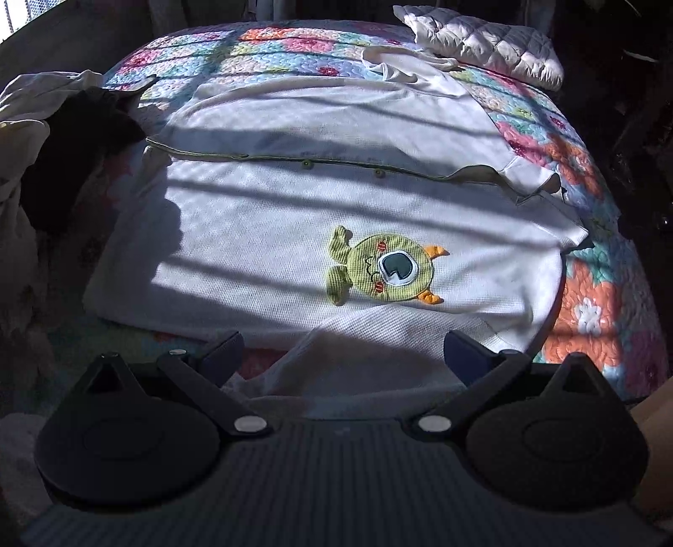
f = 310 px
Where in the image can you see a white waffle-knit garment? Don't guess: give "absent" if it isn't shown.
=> (269, 235)
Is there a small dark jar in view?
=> No.
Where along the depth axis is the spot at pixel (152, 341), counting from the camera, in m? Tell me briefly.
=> The depth of the spot at pixel (152, 341) is 0.314 m.
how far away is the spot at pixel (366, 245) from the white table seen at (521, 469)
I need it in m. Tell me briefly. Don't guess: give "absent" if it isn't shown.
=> absent
